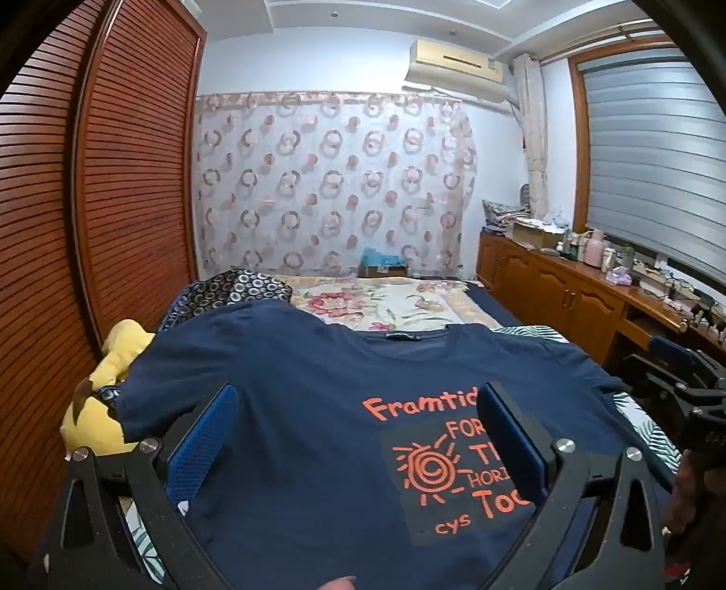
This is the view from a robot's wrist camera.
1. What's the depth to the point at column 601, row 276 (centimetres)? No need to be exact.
Around 119 cm
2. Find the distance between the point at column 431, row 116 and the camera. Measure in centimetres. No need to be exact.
Around 187 cm
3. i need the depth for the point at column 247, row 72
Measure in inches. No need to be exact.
Around 61 in
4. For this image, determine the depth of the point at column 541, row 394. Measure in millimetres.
Around 319 mm
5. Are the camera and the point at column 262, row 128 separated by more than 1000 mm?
Yes
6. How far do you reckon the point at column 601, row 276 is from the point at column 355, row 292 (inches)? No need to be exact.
Around 55 in
